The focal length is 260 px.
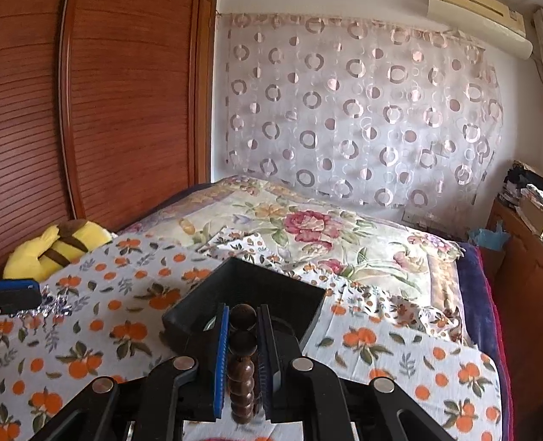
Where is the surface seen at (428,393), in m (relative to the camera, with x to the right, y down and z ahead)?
(0.185, 0.185, 0.208)

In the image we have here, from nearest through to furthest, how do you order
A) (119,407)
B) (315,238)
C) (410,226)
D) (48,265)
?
1. (119,407)
2. (48,265)
3. (315,238)
4. (410,226)

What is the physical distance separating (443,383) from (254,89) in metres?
2.240

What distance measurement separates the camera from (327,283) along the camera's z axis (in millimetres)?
807

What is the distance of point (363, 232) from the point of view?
1.160m

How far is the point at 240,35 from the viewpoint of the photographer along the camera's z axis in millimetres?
1852

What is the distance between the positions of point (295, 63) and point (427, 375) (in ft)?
6.983

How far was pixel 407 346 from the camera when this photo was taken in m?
0.273

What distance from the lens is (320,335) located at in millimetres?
290

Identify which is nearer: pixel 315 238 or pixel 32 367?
pixel 32 367

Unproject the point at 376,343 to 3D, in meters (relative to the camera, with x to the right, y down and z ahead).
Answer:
(0.134, 0.146, 0.280)

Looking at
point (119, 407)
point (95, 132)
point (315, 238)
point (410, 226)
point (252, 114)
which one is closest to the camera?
point (119, 407)

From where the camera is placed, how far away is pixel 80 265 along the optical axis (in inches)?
13.98

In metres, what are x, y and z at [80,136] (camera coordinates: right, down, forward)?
(-0.655, -0.319, 0.716)

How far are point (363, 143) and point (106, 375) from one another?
6.679 ft

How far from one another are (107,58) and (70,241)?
703mm

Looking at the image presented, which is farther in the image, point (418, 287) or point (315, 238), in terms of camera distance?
point (315, 238)

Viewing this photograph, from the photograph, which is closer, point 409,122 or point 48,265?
point 48,265

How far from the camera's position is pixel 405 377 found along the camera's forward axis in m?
0.233

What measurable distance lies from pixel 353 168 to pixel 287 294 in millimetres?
1855

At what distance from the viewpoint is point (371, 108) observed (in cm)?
174.1

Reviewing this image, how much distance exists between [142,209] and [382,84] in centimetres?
179.5

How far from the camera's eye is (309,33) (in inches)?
65.74
